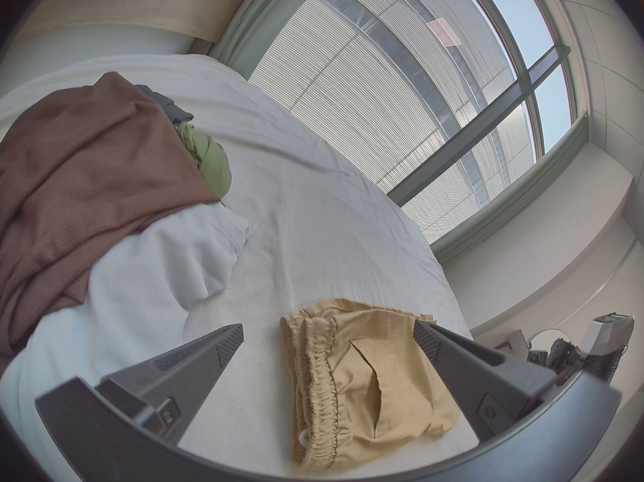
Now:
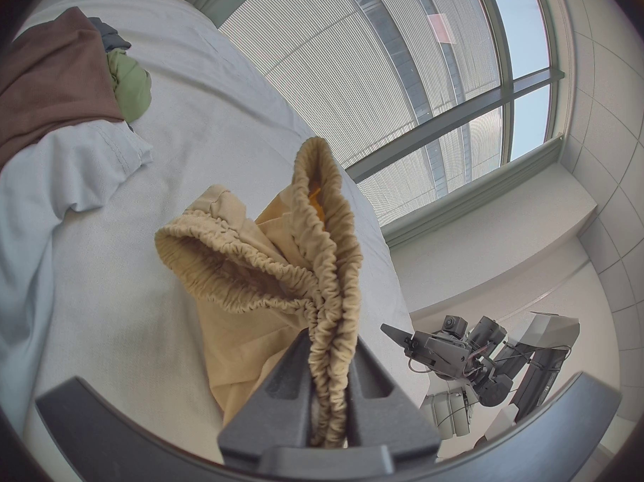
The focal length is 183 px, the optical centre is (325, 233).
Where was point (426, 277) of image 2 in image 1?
[483, 289]
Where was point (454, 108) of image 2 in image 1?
[480, 113]
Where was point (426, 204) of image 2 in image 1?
[471, 215]
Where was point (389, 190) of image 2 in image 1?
[432, 207]
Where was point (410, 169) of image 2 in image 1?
[448, 182]
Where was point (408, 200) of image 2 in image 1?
[453, 214]
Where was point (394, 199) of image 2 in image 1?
[438, 215]
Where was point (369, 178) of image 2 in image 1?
[411, 200]
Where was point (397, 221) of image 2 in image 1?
[445, 237]
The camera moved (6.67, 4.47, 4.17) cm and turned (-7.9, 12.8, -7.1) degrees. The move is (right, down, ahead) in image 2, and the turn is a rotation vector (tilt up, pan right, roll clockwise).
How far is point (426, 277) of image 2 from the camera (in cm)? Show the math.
Match in image 1: (483, 289)
Lens distortion: too large to triangulate
Depth ≈ 174.4 cm
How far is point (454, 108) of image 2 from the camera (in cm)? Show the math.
Match in image 1: (480, 113)
Lens distortion: too large to triangulate
Depth ≈ 105.1 cm
